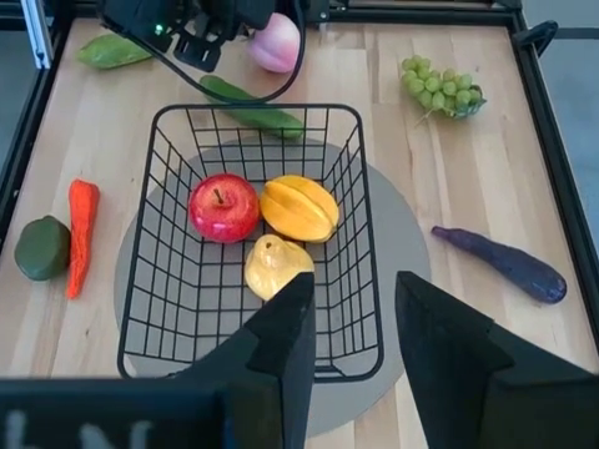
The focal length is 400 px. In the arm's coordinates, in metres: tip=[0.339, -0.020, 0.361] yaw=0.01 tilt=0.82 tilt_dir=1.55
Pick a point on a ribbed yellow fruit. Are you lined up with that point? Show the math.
Ribbed yellow fruit: pixel (298, 206)
Going straight down, the gripper lands at: (314, 386)
Gap right in the image ≈ -0.019 m
Gap up in the image ≈ 0.188 m
Image right, in the arm's axes = (cos(yaw), sin(yaw)) = (cos(0.01), sin(0.01)) = (1.000, 0.010)
Image up, in the arm's axes = (-sin(yaw), cos(yaw)) = (-0.010, 1.000)
Move = gap right × image right + gap up × image up = -0.019 × (1.000, 0.010) + 0.188 × (-0.010, 1.000) = (-0.021, 0.188) m
Goal = tip + move = (0.339, -0.020) + (-0.021, 0.188) = (0.318, 0.168) m
Distance to move = √((-0.021)² + 0.188²) = 0.189 m
Lined up (within 0.02 m)? 0.189 ≥ 0.02, so no
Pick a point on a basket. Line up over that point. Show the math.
Basket: pixel (191, 299)
Going straight down, the gripper lands at: (314, 386)
Gap right in the image ≈ -0.146 m
Gap up in the image ≈ 0.094 m
Image right, in the arm's axes = (cos(yaw), sin(yaw)) = (cos(0.01), sin(0.01)) = (1.000, 0.010)
Image up, in the arm's axes = (-sin(yaw), cos(yaw)) = (-0.010, 1.000)
Move = gap right × image right + gap up × image up = -0.146 × (1.000, 0.010) + 0.094 × (-0.010, 1.000) = (-0.147, 0.093) m
Goal = tip + move = (0.339, -0.020) + (-0.147, 0.093) = (0.192, 0.073) m
Distance to move = √((-0.147)² + 0.093²) = 0.174 m
Lined up already (within 0.02 m)? 0.174 ≥ 0.02, so no
